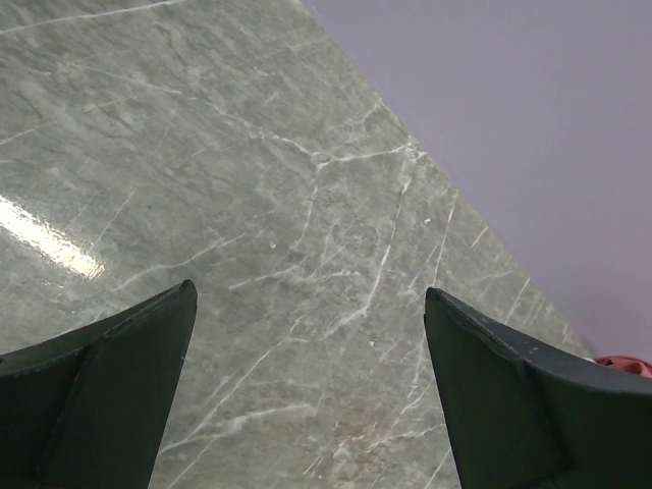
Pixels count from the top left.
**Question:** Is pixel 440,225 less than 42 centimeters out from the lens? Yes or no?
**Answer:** No.

